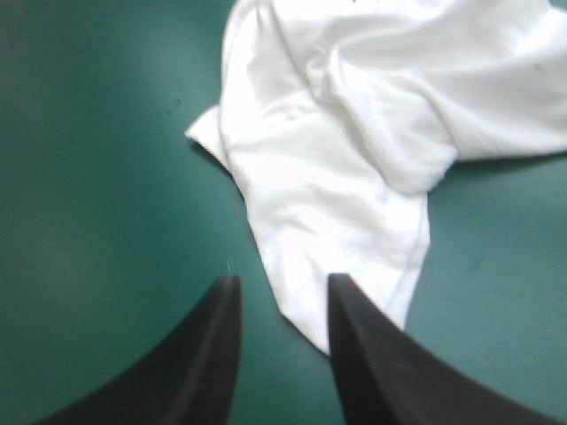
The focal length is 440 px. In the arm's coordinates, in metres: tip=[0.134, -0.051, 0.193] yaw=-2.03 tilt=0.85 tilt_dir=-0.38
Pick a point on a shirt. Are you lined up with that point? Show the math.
Shirt: pixel (337, 240)
Spot straight below the gripper: (308, 360)
Error right in the image ≈ 0.020 m
Error up in the image ≈ 0.066 m
Image right, in the arm's axes = (cos(yaw), sin(yaw)) = (cos(-2.03), sin(-2.03)) = (-0.443, -0.896)
Image up, in the arm's axes = (-sin(yaw), cos(yaw)) = (0.896, -0.443)
Move = error right × image right + error up × image up = 0.020 × (-0.443, -0.896) + 0.066 × (0.896, -0.443) = (0.050, -0.047) m
New position = tip + move = (0.134, -0.051) + (0.050, -0.047) = (0.184, -0.098) m
Distance to move = √(0.050² + (-0.047)²) = 0.069 m
Lined up (within 0.02 m)? 0.069 ≥ 0.02, so no
